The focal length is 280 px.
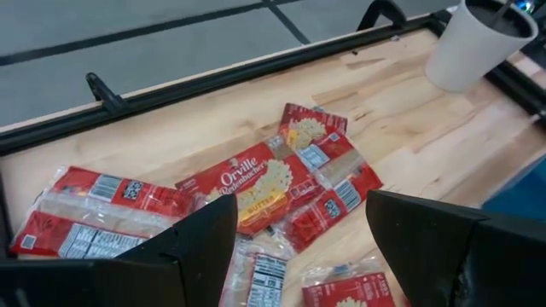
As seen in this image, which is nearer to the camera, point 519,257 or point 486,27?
point 519,257

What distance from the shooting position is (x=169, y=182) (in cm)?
34.3

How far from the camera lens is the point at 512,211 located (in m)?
0.374

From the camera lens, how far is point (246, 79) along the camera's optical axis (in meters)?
0.458

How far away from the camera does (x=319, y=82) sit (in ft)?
1.637

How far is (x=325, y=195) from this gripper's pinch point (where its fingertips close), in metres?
0.268

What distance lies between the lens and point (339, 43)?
1.835ft

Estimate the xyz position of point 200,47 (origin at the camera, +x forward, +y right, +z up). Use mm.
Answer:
(1630, -445, 644)

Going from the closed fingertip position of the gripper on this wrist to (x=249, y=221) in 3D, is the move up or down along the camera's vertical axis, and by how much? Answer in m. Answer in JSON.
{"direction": "down", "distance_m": 0.059}

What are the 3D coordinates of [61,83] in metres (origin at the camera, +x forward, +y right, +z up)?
(1.333, -1.041, 0.355)

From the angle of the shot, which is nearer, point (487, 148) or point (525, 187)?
point (525, 187)

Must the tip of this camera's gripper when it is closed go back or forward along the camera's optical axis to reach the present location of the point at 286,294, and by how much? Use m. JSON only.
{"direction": "forward", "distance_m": 0.194}

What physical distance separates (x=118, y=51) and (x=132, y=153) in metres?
1.446

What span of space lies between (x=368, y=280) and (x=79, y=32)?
1881mm

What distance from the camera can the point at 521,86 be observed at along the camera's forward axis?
58.9 cm

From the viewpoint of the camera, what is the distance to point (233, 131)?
1.315 feet

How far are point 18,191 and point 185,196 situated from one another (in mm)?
183

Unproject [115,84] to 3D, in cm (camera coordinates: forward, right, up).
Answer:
(137.9, -80.3, 35.8)

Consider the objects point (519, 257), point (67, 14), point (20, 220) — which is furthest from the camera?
point (67, 14)

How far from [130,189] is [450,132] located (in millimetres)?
524

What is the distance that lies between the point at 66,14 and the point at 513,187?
2.115m

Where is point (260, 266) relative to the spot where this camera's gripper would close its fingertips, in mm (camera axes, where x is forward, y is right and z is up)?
(196, -26, -103)

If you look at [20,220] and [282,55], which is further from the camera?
[282,55]

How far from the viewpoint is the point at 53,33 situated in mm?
1477

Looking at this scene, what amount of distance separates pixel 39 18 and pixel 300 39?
150.7 cm

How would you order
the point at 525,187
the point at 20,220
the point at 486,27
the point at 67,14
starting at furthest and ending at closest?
the point at 67,14 > the point at 486,27 > the point at 525,187 > the point at 20,220

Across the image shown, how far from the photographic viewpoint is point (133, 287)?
0.157 feet
